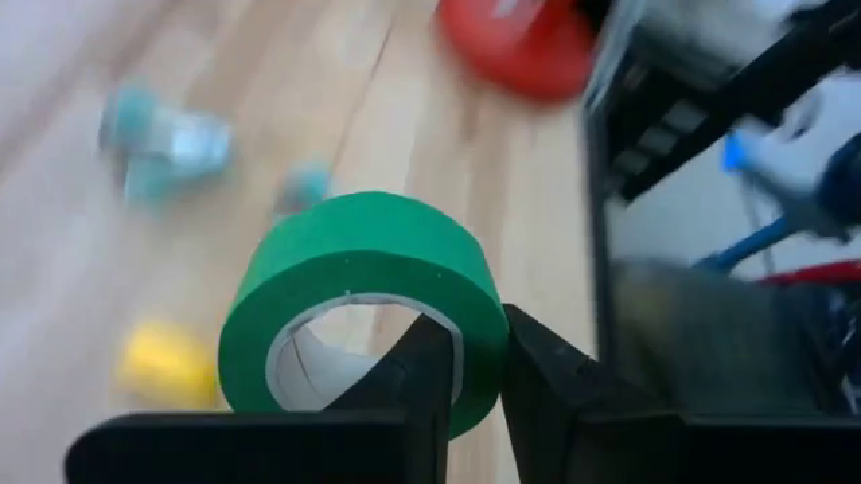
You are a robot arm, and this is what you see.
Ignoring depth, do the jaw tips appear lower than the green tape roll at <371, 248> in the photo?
Yes
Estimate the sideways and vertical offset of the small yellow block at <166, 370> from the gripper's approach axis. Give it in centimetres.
Left: 13.5 centimetres; down: 6.7 centimetres
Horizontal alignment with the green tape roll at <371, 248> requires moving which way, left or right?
Left
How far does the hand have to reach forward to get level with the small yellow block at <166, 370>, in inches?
Around 2.8 inches
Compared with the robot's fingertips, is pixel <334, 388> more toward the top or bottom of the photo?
Bottom
